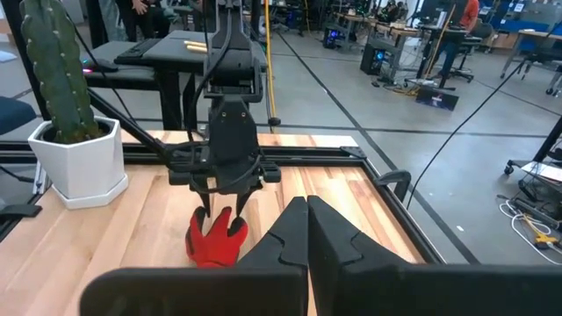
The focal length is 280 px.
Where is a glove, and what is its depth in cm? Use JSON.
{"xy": [213, 249], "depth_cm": 42.4}
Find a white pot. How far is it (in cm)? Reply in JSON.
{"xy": [82, 166], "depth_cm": 49.3}
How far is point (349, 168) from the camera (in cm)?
76.6
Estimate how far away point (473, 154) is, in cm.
286.7
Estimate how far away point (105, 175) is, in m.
0.533
